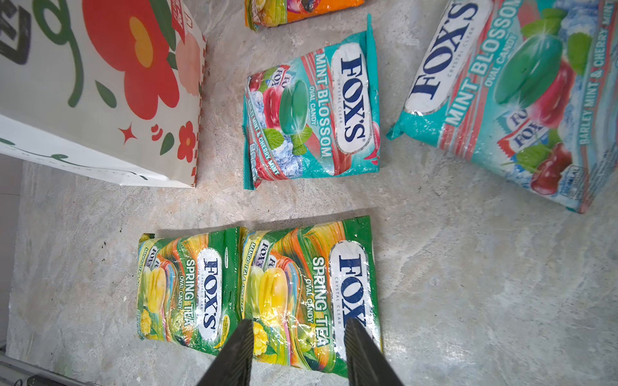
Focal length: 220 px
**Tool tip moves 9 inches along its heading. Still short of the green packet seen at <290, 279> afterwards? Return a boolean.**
False

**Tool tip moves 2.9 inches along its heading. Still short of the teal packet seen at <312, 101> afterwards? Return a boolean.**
True

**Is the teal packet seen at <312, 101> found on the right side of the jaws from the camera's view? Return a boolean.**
True

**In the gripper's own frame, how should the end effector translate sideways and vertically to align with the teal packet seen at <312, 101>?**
0.7 inches to the right, 3.1 inches up

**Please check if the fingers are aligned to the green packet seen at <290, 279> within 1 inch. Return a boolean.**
False

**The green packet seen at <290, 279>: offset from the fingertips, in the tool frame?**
0.2 inches to the left, 2.5 inches down, 3.7 inches forward

